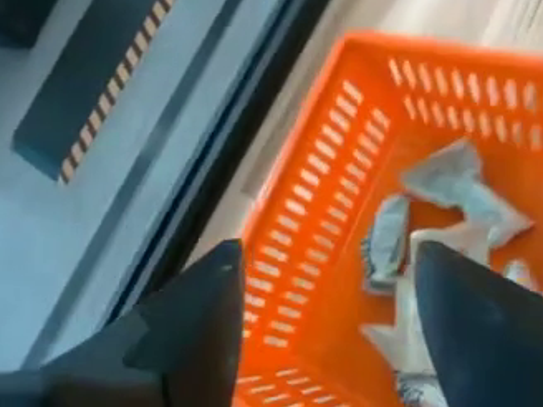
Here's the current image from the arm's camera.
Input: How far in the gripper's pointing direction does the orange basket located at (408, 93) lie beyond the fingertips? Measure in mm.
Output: 132 millimetres
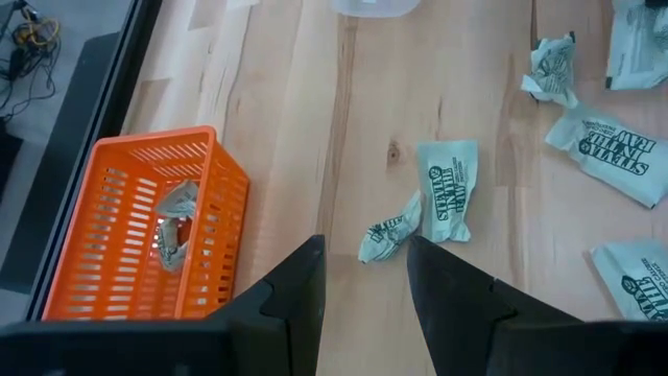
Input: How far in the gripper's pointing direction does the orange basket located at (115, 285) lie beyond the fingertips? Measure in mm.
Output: 111 millimetres
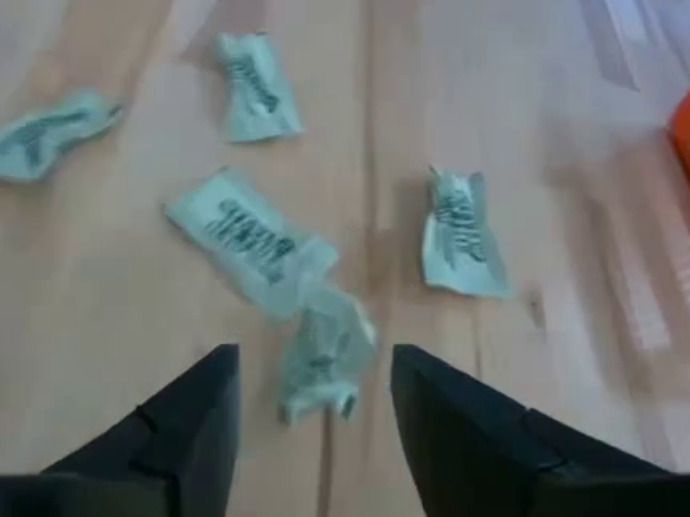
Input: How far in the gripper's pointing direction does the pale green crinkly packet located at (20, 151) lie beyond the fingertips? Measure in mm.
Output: 82 millimetres
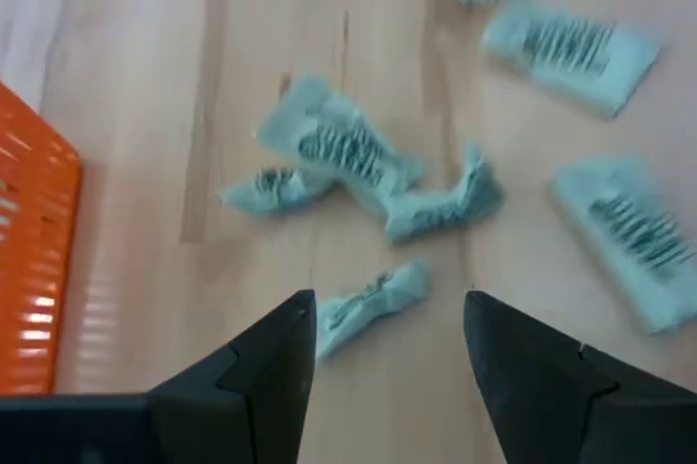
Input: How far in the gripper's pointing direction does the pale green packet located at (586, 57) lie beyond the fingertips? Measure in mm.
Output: 75 millimetres
